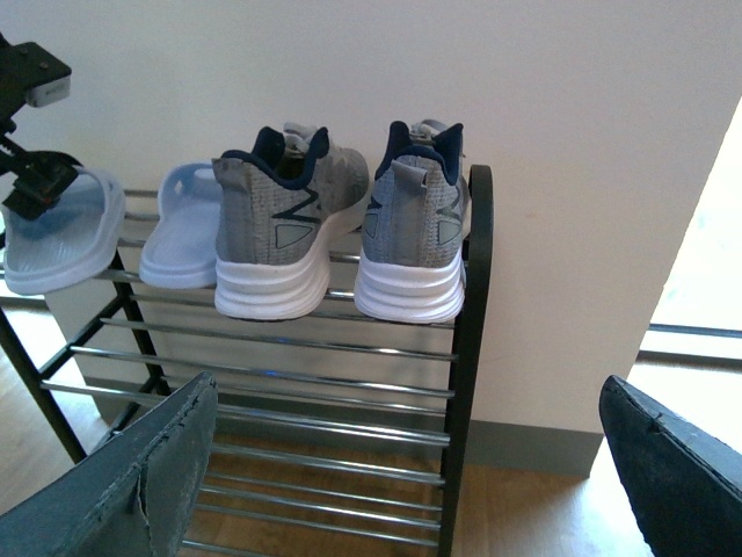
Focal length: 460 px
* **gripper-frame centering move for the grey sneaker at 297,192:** 6.1 centimetres left / 3.7 centimetres down
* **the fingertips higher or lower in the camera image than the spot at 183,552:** higher
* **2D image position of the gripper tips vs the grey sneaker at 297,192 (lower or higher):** lower
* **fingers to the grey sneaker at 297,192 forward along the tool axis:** 23.8 centimetres
